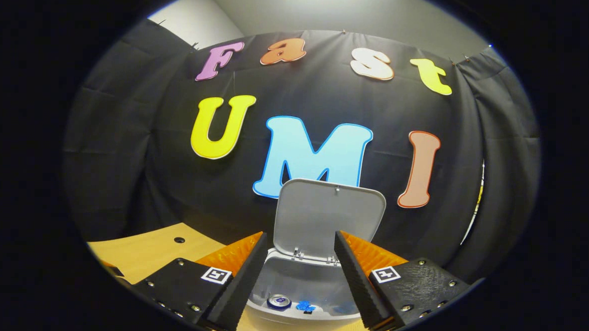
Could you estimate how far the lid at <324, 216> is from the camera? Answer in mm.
256 mm

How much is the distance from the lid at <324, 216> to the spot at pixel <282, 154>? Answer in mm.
282 mm

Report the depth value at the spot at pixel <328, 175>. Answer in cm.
45.0 cm

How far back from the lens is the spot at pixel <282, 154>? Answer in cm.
48.7 cm

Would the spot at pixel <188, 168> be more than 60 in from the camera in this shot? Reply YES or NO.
NO

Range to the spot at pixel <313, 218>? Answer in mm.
261 mm

